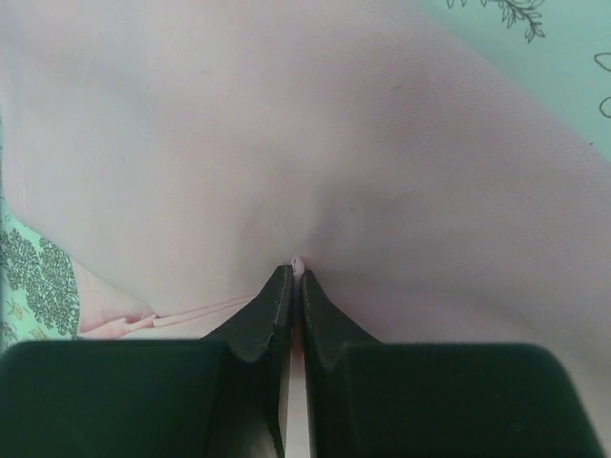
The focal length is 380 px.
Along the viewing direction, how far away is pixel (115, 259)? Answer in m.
Roughly 0.189 m.
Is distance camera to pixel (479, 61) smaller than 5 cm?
No.
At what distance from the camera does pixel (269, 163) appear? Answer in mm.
Roughly 146 mm.
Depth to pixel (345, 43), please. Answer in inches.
Roughly 4.9 in.
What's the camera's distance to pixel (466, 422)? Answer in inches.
Roughly 1.2 in.
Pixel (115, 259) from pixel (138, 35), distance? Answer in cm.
Roughly 10.5 cm.
